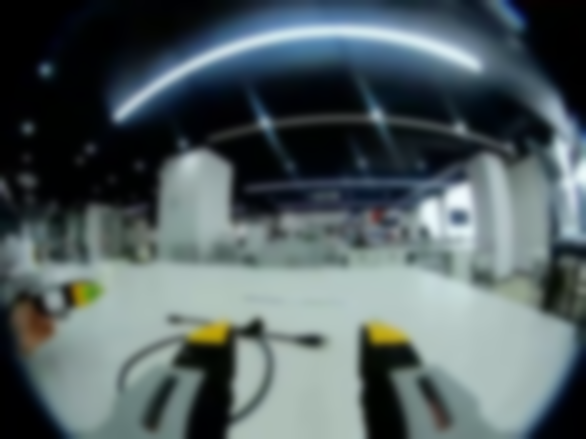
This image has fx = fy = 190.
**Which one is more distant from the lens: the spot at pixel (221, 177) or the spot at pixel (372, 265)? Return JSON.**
{"estimate": "spot at pixel (221, 177)"}

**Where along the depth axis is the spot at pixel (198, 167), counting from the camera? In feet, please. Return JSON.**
{"estimate_ft": 9.2}

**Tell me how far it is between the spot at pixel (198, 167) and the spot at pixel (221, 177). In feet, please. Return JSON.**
{"estimate_ft": 2.1}

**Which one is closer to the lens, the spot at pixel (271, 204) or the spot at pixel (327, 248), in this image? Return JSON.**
{"estimate": "spot at pixel (327, 248)"}

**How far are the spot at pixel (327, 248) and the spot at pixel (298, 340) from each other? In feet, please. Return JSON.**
{"estimate_ft": 6.9}

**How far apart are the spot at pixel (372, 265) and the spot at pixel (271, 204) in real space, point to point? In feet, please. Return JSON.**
{"estimate_ft": 11.8}

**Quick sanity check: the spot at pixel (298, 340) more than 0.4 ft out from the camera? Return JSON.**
{"estimate": true}

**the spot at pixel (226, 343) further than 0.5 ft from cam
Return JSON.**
{"estimate": false}

